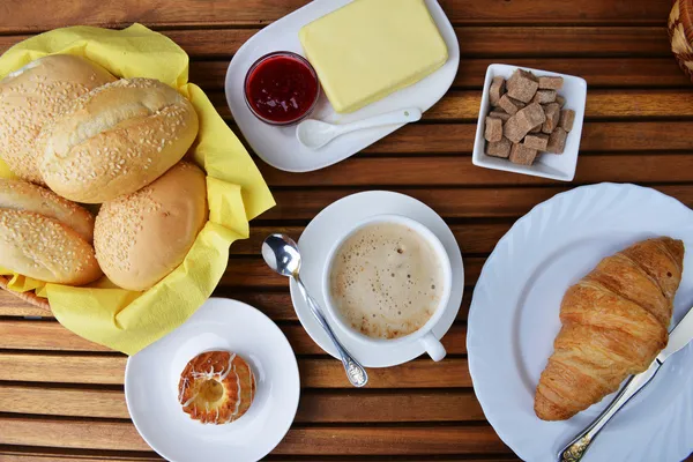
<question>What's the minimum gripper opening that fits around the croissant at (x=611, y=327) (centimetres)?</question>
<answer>8.6 cm</answer>
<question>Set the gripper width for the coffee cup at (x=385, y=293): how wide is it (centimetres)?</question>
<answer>10.5 cm</answer>
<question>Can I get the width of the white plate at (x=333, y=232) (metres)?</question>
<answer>0.139 m</answer>
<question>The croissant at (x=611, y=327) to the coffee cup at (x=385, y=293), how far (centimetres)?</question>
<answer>18.1 cm</answer>
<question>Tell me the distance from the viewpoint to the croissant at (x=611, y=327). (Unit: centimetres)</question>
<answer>60.6 cm</answer>
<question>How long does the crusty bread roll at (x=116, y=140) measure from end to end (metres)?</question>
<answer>0.126 m</answer>
